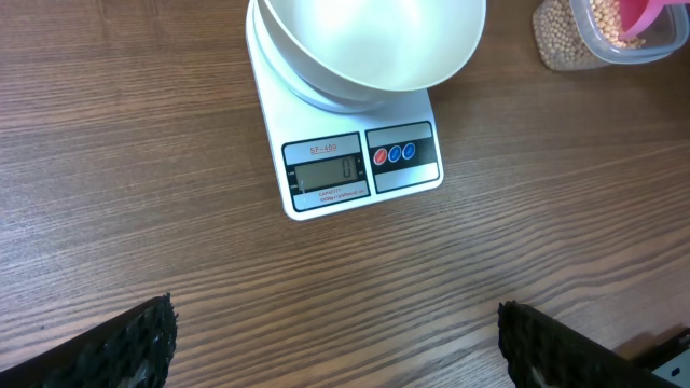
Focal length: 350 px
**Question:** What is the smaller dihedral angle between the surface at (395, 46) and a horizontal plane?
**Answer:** Roughly 3 degrees.

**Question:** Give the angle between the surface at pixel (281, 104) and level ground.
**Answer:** Roughly 6 degrees.

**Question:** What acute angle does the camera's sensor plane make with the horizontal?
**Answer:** Roughly 20 degrees.

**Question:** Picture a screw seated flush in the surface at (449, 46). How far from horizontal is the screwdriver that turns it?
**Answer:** Roughly 15 degrees.

